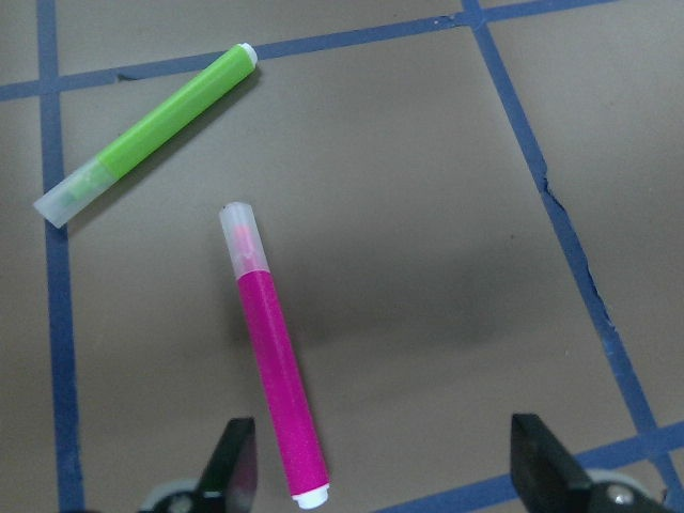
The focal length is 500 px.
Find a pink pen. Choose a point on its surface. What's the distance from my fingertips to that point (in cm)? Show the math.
Where the fingertips would meet: pixel (380, 435), depth ≈ 16.0 cm
Pink pen: pixel (285, 398), depth ≈ 20.2 cm
Forward = object depth - fingertip depth = 20.2 - 16.0 = 4.2 cm
Right of the fingertips ≈ -3.5 cm
Down from the fingertips ≈ 0.0 cm
Distance = sqrt(forward^2 + right^2 + down^2) = sqrt(4.2^2 + (-3.5)^2 + 0.0^2) = 5.5 cm
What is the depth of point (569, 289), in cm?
23.5
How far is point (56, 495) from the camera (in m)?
0.197
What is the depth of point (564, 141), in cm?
26.3
